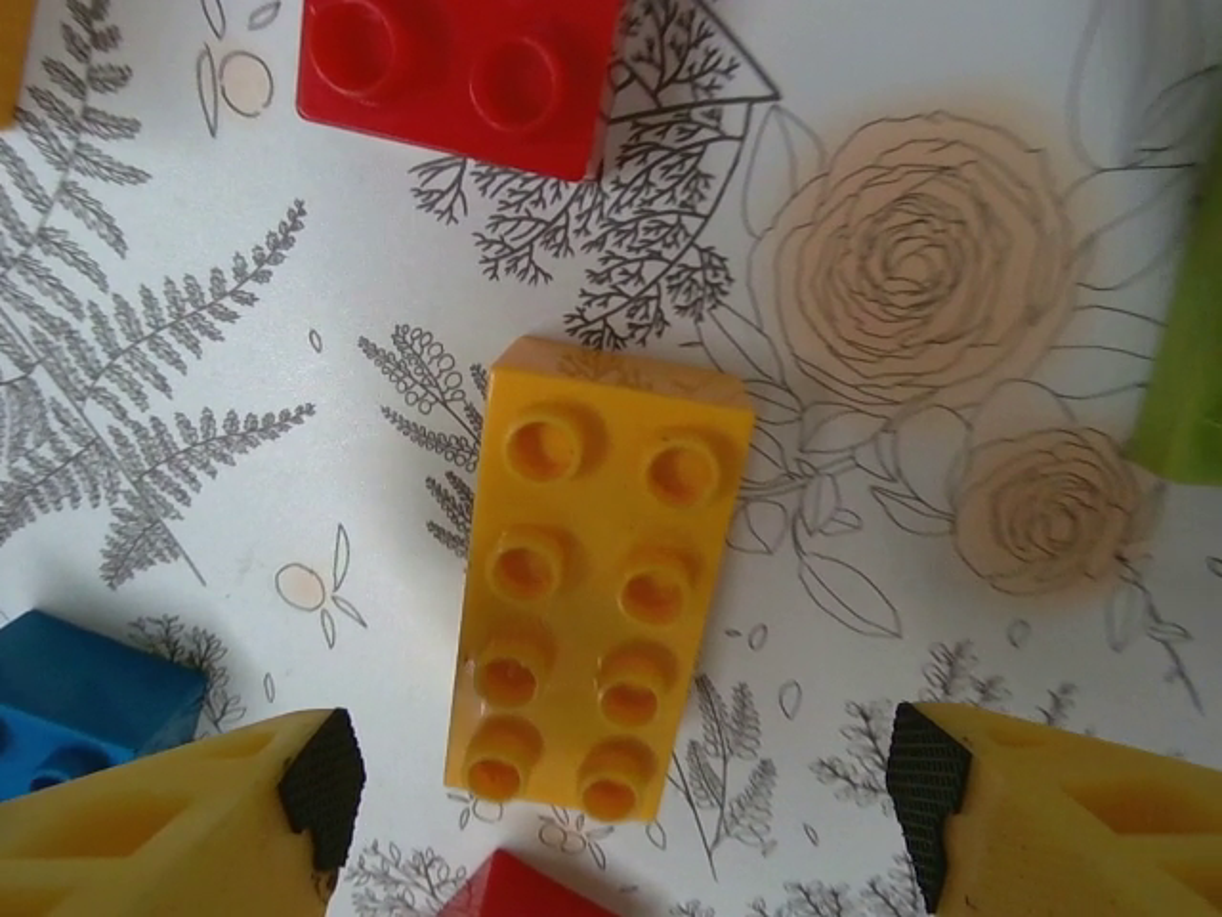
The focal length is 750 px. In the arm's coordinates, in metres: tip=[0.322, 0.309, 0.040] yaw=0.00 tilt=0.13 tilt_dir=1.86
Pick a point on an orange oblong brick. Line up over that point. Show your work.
Orange oblong brick: pixel (604, 593)
Spot straight below the gripper: (626, 714)
Gap right in the image ≈ -0.003 m
Gap up in the image ≈ 0.017 m
Image right, in the arm's axes = (cos(yaw), sin(yaw)) = (cos(0.00), sin(0.00)) = (1.000, 0.000)
Image up, in the arm's axes = (-sin(yaw), cos(yaw)) = (0.000, 1.000)
Move = gap right * image right + gap up * image up = -0.003 * (1.000, 0.000) + 0.017 * (0.000, 1.000) = (-0.003, 0.017) m
Goal = tip + move = (0.322, 0.309) + (-0.003, 0.017) = (0.319, 0.326) m
Length of the move = sqrt((-0.003)^2 + 0.017^2) = 0.017 m
Lined up before the move (within 0.02 m)? 0.017 < 0.02, so yes
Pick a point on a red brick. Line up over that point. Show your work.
Red brick: pixel (459, 69)
Spot straight below the gripper: (626, 714)
Gap right in the image ≈ -0.016 m
Gap up in the image ≈ 0.077 m
Image right, in the arm's axes = (cos(yaw), sin(yaw)) = (cos(0.00), sin(0.00)) = (1.000, 0.000)
Image up, in the arm's axes = (-sin(yaw), cos(yaw)) = (0.000, 1.000)
Move = gap right * image right + gap up * image up = -0.016 * (1.000, 0.000) + 0.077 * (0.000, 1.000) = (-0.016, 0.077) m
Goal = tip + move = (0.322, 0.309) + (-0.016, 0.077) = (0.306, 0.386) m
Length of the move = sqrt((-0.016)^2 + 0.077^2) = 0.079 m
Lined up before the move (within 0.02 m)? 0.079 >= 0.02, so no
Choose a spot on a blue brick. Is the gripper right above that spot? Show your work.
Blue brick: pixel (86, 700)
Spot straight below the gripper: (626, 714)
Gap right in the image ≈ -0.084 m
Gap up in the image ≈ -0.006 m
Image right, in the arm's axes = (cos(yaw), sin(yaw)) = (cos(0.00), sin(0.00)) = (1.000, 0.000)
Image up, in the arm's axes = (-sin(yaw), cos(yaw)) = (0.000, 1.000)
Move = gap right * image right + gap up * image up = -0.084 * (1.000, 0.000) + (-0.006) * (0.000, 1.000) = (-0.084, -0.006) m
Goal = tip + move = (0.322, 0.309) + (-0.084, -0.006) = (0.238, 0.303) m
Length of the move = sqrt((-0.084)^2 + (-0.006)^2) = 0.084 m
Lined up (within 0.02 m)? 0.084 >= 0.02, so no
